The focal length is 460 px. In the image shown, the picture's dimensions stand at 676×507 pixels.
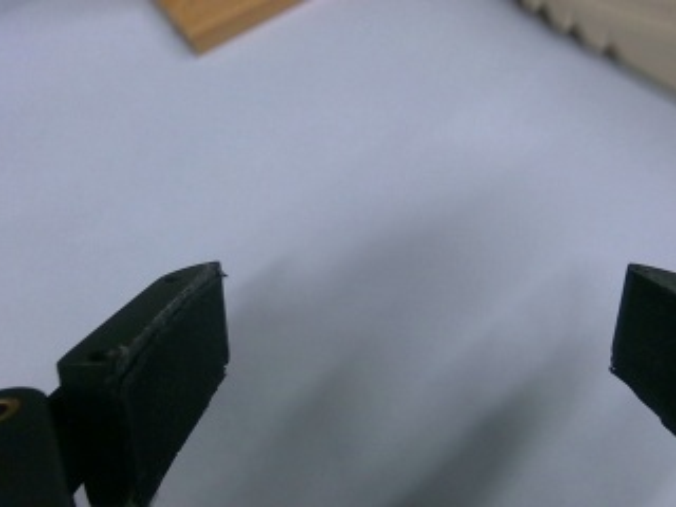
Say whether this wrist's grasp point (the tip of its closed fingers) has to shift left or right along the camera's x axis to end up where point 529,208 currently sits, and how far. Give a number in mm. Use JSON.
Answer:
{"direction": "right", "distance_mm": 46}

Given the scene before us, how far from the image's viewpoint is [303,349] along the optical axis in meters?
0.140

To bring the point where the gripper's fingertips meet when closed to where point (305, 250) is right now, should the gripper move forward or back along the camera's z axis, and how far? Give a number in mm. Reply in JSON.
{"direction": "forward", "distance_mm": 42}

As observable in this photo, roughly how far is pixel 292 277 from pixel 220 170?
0.167 feet

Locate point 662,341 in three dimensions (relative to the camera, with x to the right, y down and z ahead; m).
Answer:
(0.059, 0.016, 0.078)

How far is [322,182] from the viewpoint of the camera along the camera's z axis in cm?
16.4

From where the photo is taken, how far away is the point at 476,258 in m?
0.147

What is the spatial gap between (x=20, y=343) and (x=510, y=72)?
19.7 centimetres

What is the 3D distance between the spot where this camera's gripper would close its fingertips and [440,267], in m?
0.037

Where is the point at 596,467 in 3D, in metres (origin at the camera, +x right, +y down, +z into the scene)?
(0.071, 0.059, 0.118)

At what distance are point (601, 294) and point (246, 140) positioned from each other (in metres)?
0.134

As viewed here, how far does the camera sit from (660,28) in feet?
0.577

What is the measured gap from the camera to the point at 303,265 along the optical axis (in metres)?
0.152

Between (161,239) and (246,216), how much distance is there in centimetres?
2.9

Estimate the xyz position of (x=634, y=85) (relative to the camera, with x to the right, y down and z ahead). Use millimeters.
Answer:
(118, -67, 171)

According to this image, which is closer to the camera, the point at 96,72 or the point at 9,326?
the point at 9,326

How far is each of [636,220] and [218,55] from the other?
172 mm

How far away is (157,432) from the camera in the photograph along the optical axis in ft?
0.229

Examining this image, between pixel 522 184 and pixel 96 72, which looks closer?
pixel 522 184

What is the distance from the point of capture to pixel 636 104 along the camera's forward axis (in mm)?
167

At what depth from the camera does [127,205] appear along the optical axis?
6.56 inches

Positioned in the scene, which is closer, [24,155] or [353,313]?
[353,313]

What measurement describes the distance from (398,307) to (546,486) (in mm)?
64

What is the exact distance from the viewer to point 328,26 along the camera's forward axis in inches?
7.77

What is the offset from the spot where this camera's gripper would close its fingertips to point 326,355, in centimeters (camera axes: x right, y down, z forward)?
(-2.3, 2.3, 2.7)
